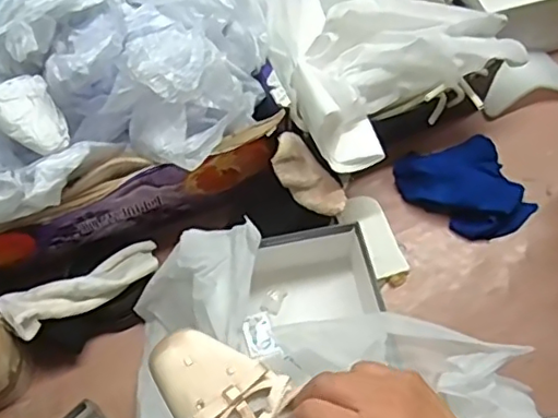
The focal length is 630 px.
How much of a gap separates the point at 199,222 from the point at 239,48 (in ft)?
0.663

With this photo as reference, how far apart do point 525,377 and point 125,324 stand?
0.419 metres

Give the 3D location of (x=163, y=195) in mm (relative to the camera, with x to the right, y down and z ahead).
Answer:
(-123, -14, 663)

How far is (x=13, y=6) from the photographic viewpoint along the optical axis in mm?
551

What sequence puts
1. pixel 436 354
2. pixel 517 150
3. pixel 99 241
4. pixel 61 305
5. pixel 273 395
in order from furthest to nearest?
pixel 517 150, pixel 99 241, pixel 61 305, pixel 436 354, pixel 273 395

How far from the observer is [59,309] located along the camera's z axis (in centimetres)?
61.1

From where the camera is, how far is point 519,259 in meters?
0.728

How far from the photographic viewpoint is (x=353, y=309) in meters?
0.691

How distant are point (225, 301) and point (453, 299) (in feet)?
0.865

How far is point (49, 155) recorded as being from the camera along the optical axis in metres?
0.545

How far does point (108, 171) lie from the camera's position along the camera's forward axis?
602 mm

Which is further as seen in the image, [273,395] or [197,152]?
[197,152]

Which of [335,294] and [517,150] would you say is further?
[517,150]

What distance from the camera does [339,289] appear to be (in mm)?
701

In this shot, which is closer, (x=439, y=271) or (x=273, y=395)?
(x=273, y=395)

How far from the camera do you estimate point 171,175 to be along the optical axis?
63.3 cm

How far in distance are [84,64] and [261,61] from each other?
0.191 m

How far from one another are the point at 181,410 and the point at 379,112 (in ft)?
1.350

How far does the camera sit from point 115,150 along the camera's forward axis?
59.9 centimetres

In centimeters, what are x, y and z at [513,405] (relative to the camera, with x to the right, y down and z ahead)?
(18.9, 15.8, 52.2)

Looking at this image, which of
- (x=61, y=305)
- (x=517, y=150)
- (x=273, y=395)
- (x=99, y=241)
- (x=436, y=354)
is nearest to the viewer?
(x=273, y=395)

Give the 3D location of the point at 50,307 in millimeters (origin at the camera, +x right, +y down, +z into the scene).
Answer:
(-224, 96, 607)

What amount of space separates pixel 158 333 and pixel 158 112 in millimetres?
235
